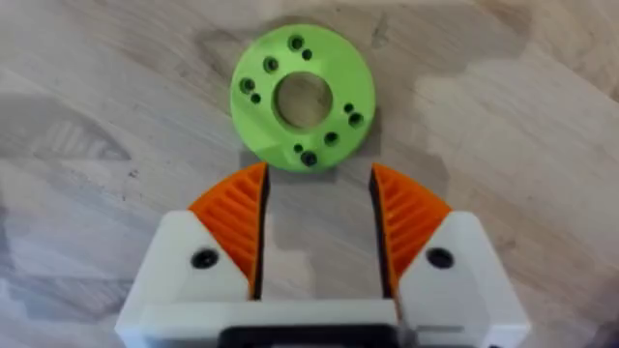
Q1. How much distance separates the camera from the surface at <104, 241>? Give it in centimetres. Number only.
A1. 26.9

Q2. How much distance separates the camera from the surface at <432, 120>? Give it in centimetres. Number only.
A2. 24.0

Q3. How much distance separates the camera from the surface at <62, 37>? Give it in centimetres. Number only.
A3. 22.4

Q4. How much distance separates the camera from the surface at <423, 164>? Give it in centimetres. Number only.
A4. 25.0

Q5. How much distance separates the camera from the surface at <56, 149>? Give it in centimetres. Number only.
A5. 24.6

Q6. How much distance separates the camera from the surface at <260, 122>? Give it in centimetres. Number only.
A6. 22.3

